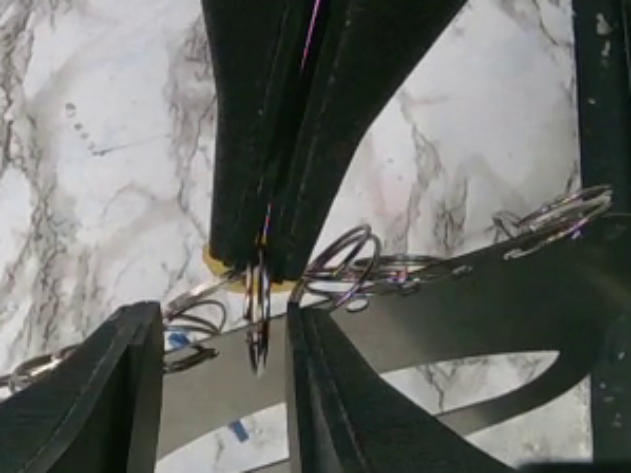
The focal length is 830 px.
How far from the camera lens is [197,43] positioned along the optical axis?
47.3cm

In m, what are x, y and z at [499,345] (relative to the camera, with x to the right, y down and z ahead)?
(0.038, 0.023, 0.176)

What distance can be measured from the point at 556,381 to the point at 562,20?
0.315m

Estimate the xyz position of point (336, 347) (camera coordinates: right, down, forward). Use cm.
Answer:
(0.3, 1.6, 12.0)

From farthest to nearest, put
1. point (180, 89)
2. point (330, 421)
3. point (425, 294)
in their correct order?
point (180, 89) → point (425, 294) → point (330, 421)

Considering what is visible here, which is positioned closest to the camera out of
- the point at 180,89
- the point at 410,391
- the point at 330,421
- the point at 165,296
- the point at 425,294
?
the point at 330,421

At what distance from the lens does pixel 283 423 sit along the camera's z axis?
14.37 inches

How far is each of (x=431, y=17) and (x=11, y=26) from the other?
45.1cm

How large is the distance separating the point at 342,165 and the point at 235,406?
0.069 meters

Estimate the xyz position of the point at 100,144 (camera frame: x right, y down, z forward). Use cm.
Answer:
(-11.8, -5.0, 44.6)

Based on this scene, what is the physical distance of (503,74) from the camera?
445 mm

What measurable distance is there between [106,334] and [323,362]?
35 mm

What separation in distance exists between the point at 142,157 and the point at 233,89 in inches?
13.14

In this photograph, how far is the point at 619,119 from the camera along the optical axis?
429 millimetres

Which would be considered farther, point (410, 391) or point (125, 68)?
point (125, 68)

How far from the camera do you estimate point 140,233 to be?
1.371 feet

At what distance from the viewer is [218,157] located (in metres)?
0.128

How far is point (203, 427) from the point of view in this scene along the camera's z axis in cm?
17.7

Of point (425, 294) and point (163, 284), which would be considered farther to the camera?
point (163, 284)

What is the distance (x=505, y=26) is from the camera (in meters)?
0.460

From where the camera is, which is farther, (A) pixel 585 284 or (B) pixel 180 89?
(B) pixel 180 89

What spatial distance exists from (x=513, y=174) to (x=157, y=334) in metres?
0.302

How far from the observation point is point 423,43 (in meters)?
0.108
